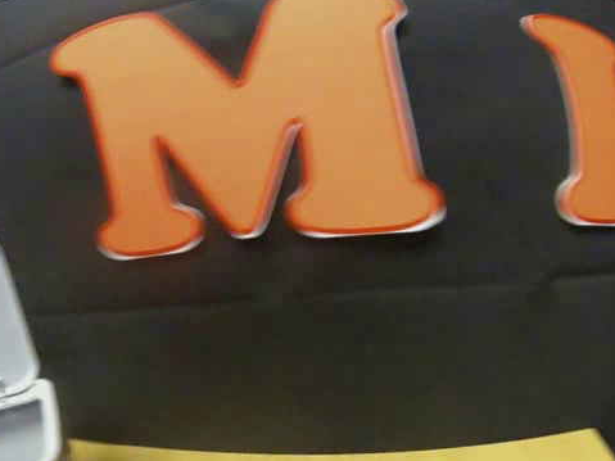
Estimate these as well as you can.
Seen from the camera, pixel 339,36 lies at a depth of 0.354 meters.
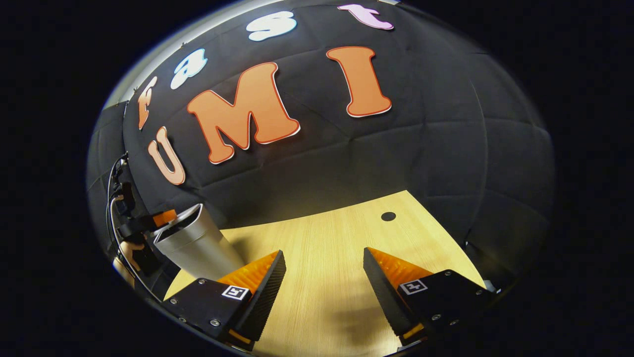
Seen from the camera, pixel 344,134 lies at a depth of 0.561 meters.
